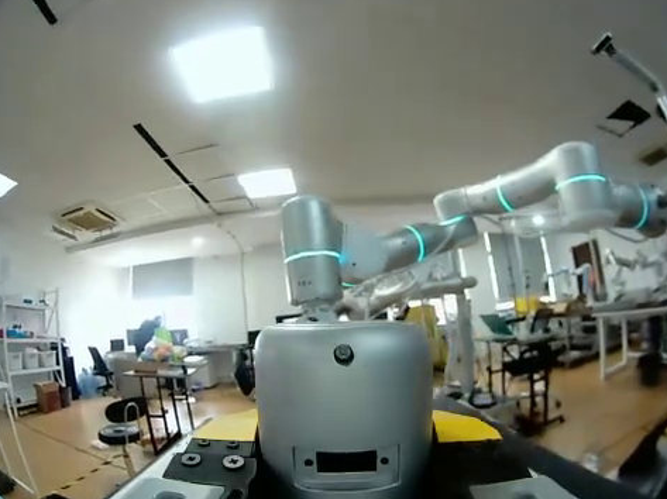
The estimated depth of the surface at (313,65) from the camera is 1.76 m.
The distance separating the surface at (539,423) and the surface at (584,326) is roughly 3.61 m.
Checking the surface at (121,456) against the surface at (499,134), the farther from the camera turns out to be the surface at (499,134).
